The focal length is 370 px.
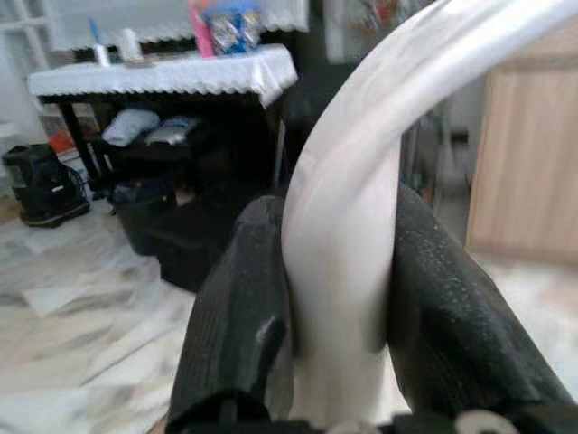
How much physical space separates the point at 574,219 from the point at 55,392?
5.128 feet

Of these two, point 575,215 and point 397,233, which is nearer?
point 397,233

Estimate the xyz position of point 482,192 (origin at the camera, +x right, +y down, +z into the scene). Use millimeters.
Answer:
(619, -60, 1165)

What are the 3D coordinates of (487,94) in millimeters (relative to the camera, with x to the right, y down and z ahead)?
(566, -333, 1042)

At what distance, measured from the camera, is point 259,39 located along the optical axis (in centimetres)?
136.9

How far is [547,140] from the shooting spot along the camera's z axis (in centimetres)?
103.4

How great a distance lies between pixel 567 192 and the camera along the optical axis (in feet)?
3.511

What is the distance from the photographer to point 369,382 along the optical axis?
0.250 ft

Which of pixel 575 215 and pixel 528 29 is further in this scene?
pixel 575 215

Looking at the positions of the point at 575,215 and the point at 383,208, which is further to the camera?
the point at 575,215

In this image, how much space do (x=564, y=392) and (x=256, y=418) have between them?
6.4cm

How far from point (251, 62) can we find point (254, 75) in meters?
0.047

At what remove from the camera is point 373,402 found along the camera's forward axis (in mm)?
80

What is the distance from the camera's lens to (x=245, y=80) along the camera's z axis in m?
1.229

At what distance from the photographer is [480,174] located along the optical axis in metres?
1.144

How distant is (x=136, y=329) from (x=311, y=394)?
4.016 feet

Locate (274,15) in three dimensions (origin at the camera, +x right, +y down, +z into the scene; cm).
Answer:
(-5.8, -70.3, 131.1)

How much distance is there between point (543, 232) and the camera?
3.770 ft

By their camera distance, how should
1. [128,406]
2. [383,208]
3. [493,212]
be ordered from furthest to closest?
1. [493,212]
2. [128,406]
3. [383,208]

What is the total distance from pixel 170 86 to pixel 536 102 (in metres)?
1.214

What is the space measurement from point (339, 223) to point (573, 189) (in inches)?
51.08

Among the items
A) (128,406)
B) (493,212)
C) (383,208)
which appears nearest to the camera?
(383,208)

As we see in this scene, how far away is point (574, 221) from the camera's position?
1.100 metres
